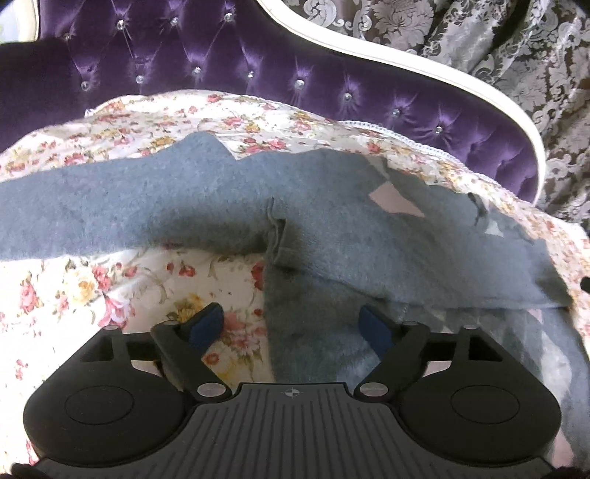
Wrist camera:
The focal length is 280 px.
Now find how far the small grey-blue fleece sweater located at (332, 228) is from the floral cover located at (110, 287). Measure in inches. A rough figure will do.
6 inches
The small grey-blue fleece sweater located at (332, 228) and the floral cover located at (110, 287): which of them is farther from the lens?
the small grey-blue fleece sweater
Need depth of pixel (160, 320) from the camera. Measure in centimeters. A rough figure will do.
13 centimeters
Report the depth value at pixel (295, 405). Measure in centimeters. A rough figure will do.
6 centimeters
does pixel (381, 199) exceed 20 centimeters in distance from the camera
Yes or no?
yes
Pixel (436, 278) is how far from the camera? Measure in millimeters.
190 millimeters
